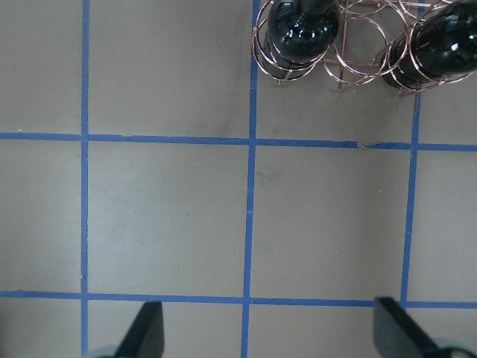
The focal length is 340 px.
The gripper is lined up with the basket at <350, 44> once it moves 14.4 cm to the right and 21.8 cm up.
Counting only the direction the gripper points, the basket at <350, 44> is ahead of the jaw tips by 35.1 cm.
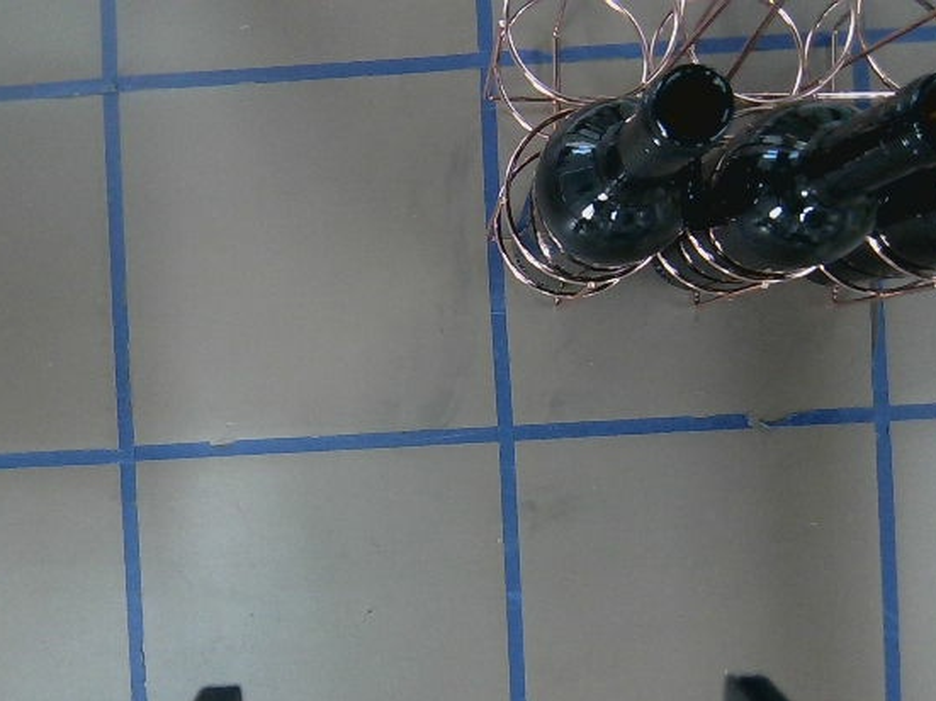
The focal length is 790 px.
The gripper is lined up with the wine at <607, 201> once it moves 6.4 cm to the right and 12.7 cm up.
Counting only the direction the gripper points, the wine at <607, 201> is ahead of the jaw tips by 17.2 cm.
